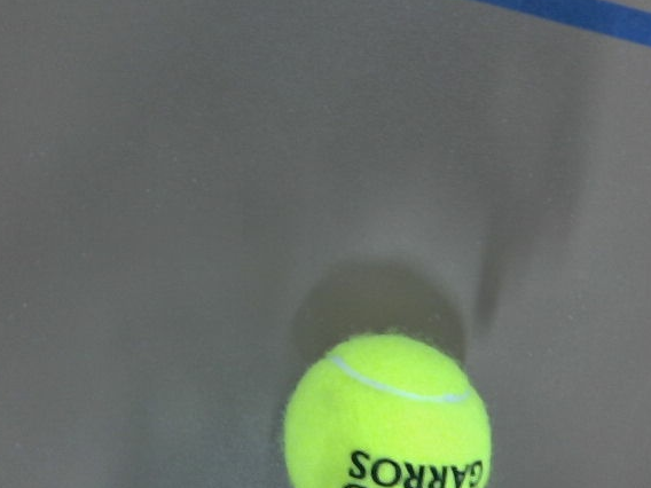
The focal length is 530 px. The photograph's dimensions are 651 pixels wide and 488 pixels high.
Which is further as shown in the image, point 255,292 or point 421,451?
point 255,292

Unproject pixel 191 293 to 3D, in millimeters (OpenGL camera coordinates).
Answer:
(-51, -19, -204)

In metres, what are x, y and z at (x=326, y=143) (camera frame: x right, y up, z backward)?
(0.000, 0.036, -0.189)

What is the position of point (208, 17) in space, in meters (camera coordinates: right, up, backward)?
(-0.039, 0.076, -0.179)

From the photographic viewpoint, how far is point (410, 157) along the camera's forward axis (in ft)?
0.625

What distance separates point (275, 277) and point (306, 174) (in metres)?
0.041

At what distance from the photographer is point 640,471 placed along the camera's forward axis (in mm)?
225

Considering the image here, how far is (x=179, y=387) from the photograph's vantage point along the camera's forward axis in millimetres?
215

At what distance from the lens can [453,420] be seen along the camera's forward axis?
6.19 inches

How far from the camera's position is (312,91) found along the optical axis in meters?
0.185

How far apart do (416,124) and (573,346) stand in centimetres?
10.9

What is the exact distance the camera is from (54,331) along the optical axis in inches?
8.21

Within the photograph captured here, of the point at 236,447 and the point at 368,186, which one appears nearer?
the point at 368,186

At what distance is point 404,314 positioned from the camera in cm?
20.6

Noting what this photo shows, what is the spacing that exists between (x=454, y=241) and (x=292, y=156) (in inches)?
2.68

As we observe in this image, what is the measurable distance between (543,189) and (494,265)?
3.3 centimetres

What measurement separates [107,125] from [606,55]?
0.576ft

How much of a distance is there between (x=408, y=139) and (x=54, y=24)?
0.126 meters

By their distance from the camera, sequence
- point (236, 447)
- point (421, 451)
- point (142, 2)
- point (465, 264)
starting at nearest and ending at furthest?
1. point (421, 451)
2. point (142, 2)
3. point (465, 264)
4. point (236, 447)

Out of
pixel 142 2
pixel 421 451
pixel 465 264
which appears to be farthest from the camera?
pixel 465 264

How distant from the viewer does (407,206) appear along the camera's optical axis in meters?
0.195

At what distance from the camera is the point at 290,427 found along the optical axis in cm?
17.1
